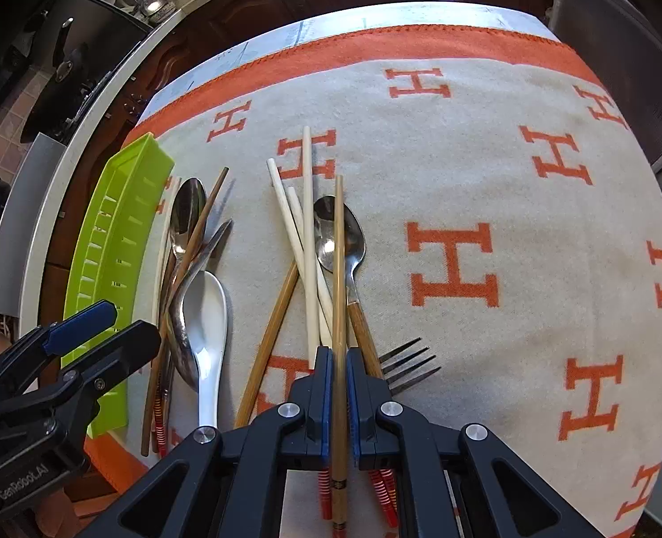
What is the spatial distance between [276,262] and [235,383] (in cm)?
8.0

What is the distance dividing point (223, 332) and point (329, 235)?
8.7cm

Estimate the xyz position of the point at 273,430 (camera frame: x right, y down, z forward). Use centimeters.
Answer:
(-1.7, 4.5, 6.6)

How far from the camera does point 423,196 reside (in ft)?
0.470

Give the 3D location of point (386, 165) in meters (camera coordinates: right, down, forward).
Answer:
(0.033, -0.064, 0.156)

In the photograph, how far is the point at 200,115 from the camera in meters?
0.252

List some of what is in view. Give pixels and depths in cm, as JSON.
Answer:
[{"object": "spoon", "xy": [343, 238], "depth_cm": 14.1}, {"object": "cloth", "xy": [525, 198], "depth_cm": 12.3}]

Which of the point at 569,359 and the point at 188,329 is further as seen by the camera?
the point at 188,329

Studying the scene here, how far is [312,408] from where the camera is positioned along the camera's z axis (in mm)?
76

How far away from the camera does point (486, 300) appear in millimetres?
119

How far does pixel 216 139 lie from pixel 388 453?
0.269m

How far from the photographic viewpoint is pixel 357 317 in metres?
0.128

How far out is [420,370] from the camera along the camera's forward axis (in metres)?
0.121

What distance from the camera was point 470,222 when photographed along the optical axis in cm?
13.1

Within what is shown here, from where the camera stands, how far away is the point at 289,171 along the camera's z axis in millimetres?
179

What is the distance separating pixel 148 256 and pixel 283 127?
166mm

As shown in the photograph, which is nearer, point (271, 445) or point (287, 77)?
point (271, 445)

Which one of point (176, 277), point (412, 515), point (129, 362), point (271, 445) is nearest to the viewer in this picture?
point (412, 515)
